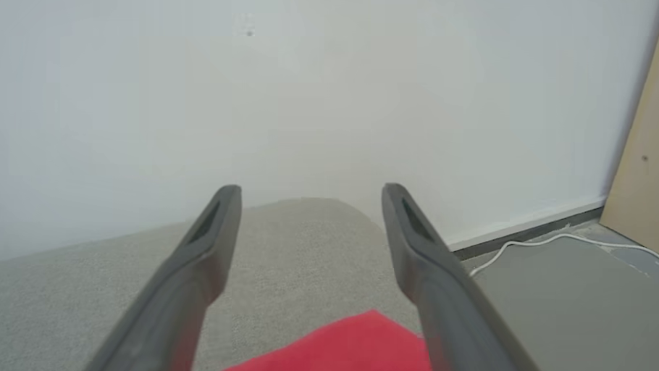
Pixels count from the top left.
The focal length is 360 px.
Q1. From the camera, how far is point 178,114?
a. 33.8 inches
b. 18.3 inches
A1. b

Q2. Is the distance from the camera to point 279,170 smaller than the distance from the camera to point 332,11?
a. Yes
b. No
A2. b

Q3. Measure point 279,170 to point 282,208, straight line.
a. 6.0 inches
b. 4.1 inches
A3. a

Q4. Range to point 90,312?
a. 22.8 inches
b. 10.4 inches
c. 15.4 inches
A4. b

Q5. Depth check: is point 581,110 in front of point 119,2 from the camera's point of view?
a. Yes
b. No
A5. b

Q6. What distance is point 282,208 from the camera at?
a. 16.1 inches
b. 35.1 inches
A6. a

